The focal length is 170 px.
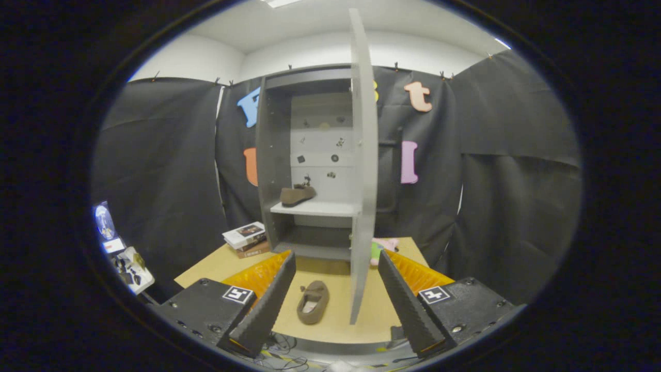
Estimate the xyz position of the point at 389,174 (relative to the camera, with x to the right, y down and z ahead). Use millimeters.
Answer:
(339, -134, 1030)

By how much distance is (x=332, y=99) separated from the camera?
76.7 centimetres

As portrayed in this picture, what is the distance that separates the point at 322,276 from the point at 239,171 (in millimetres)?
985

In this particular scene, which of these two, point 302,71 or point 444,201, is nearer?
point 302,71

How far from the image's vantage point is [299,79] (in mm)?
476

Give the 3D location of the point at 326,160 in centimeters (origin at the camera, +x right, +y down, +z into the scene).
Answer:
(-4.8, -18.8, 84.2)

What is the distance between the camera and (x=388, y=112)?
3.083 feet

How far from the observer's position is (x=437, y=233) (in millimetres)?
1097

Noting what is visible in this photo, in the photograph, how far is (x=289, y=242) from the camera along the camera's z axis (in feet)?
2.386

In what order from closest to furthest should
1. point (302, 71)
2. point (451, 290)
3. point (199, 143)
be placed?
point (451, 290), point (302, 71), point (199, 143)

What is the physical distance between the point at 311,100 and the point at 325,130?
221 millimetres

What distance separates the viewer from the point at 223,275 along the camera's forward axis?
57.2 centimetres

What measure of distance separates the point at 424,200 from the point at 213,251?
167.2 cm

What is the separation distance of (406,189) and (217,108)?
65.66 inches

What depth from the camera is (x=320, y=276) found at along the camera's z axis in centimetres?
66.3

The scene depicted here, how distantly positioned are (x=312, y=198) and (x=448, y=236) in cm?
110.7

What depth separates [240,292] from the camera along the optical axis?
0.067 metres

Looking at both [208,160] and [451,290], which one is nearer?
[451,290]

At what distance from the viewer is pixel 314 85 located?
544 mm

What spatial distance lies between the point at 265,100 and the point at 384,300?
39.08 inches

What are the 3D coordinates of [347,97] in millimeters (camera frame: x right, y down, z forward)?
(64, -573, 754)

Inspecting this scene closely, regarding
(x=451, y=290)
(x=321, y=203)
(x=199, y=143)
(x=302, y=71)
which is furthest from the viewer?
(x=199, y=143)
